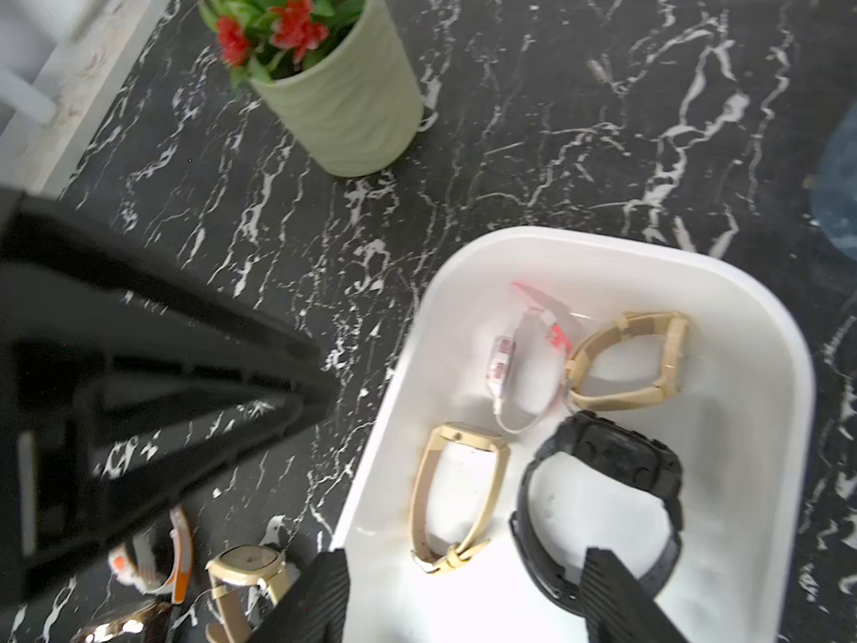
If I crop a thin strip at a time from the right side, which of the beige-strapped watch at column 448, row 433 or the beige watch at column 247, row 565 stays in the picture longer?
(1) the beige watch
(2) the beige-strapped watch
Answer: (1)
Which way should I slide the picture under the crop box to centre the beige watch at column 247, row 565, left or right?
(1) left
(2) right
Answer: (2)
